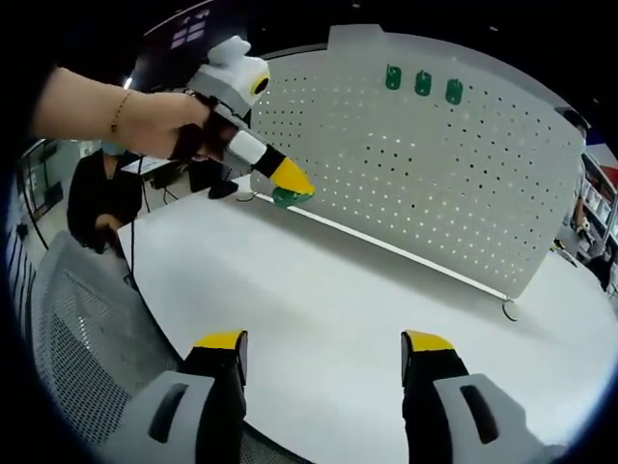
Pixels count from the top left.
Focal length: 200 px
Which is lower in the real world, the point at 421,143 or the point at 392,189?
the point at 392,189
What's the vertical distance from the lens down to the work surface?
220 mm
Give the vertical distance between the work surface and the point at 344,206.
53 mm
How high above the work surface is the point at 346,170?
128 mm
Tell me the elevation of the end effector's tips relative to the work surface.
105 mm
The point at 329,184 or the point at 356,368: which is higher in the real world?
the point at 329,184
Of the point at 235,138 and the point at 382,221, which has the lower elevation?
the point at 382,221
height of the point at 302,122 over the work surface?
211 mm
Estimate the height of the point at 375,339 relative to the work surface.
0 mm
